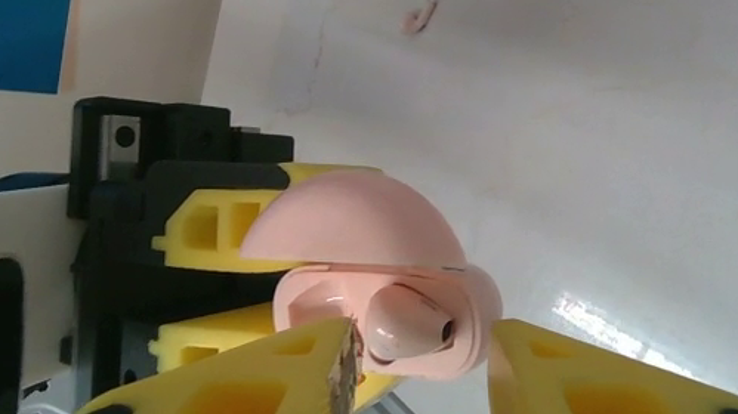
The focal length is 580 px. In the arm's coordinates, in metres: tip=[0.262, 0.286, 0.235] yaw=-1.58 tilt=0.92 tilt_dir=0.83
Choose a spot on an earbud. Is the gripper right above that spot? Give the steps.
Earbud: pixel (405, 327)
Where the gripper would land: (475, 329)
Gap right in the picture ≈ -0.008 m
Gap up in the picture ≈ 0.000 m
Picture right, in the arm's axes = (cos(yaw), sin(yaw)) = (cos(-1.58), sin(-1.58)) = (-0.009, -1.000)
Picture up, in the arm's axes = (-sin(yaw), cos(yaw)) = (1.000, -0.009)
Move = gap right · picture right + gap up · picture up = -0.008 · (-0.009, -1.000) + 0.000 · (1.000, -0.009) = (0.000, 0.008) m
Target = tip + move = (0.262, 0.286) + (0.000, 0.008) = (0.262, 0.294) m
Distance to move = √(0.000² + 0.008²) = 0.008 m
Lined up (within 0.02 m)? 0.008 < 0.02, so yes
